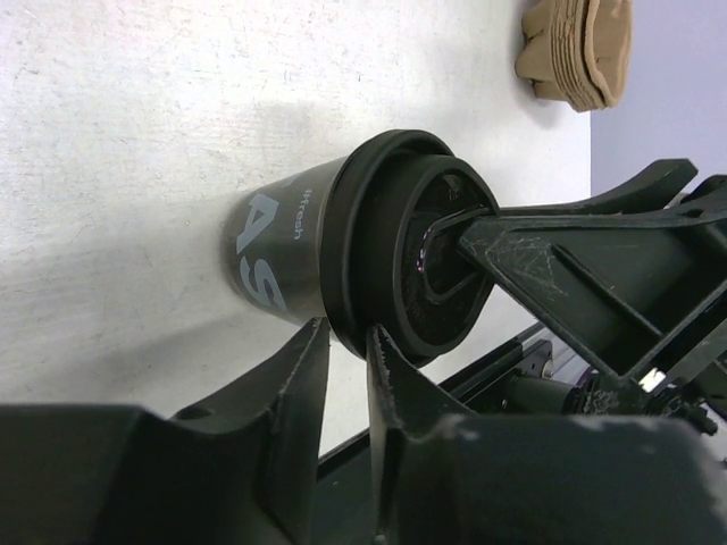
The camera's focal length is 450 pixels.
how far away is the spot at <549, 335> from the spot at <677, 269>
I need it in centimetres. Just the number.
33.7
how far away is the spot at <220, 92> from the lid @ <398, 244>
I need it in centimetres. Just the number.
13.1
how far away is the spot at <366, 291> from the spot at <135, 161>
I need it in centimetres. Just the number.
11.7
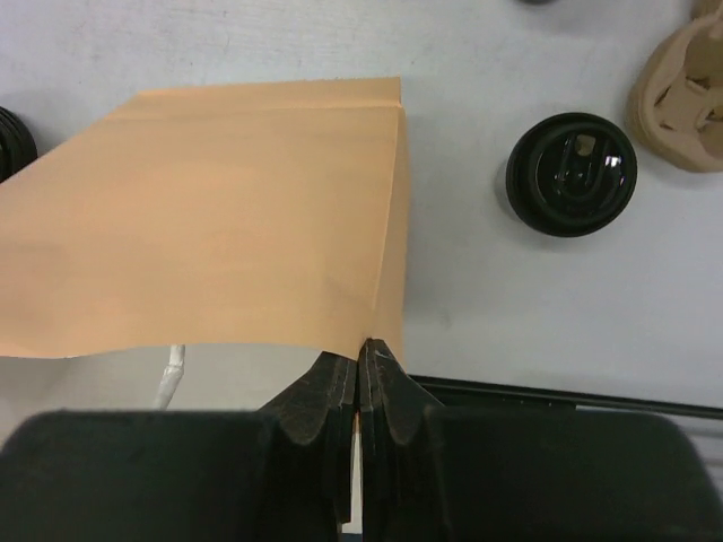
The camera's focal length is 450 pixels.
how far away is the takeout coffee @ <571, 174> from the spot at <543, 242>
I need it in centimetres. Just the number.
12.0
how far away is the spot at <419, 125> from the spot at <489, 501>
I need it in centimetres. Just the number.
40.7
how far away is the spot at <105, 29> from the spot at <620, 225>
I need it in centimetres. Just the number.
50.8
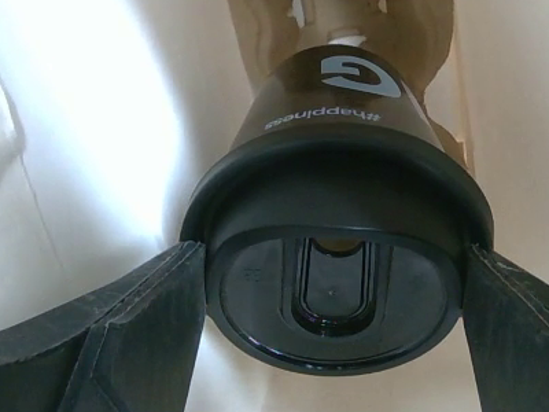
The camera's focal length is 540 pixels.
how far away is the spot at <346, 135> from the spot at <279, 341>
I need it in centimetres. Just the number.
6.4
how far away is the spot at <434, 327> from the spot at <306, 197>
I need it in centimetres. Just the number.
5.3
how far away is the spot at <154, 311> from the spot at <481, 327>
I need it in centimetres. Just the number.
6.8
